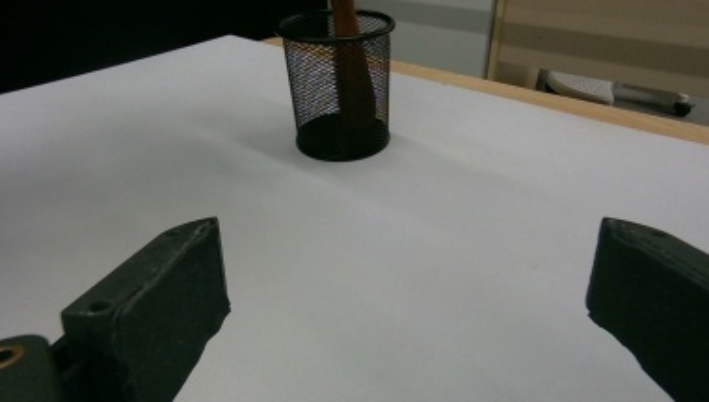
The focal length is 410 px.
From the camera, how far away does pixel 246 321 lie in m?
0.207

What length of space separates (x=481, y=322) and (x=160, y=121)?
0.365 m

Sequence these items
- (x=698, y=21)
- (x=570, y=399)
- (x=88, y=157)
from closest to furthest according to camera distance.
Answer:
(x=570, y=399)
(x=88, y=157)
(x=698, y=21)

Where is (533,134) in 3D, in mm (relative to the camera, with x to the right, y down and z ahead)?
(161, -59, 357)

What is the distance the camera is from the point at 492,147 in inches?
13.46

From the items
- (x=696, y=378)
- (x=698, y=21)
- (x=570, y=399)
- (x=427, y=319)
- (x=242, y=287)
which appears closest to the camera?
(x=696, y=378)

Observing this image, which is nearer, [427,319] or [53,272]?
[427,319]

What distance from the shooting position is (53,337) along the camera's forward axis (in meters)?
0.204

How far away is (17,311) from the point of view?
0.221 metres

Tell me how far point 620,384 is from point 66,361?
198 millimetres

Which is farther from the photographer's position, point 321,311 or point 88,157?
point 88,157

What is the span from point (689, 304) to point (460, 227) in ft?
0.627

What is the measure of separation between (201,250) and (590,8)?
1.460m

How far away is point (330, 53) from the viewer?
0.282m

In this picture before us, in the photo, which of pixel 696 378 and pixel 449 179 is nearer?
pixel 696 378

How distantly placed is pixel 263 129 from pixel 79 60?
738mm

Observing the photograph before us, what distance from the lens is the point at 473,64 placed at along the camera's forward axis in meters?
1.494

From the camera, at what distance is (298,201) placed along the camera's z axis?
0.291m

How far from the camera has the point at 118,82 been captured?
51.5cm

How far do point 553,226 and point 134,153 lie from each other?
1.123ft

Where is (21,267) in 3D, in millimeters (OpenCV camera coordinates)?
(-200, 40, 248)

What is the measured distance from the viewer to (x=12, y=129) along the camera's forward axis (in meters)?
0.412

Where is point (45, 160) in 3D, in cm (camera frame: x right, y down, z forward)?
(-26.6, -3.4, 35.7)
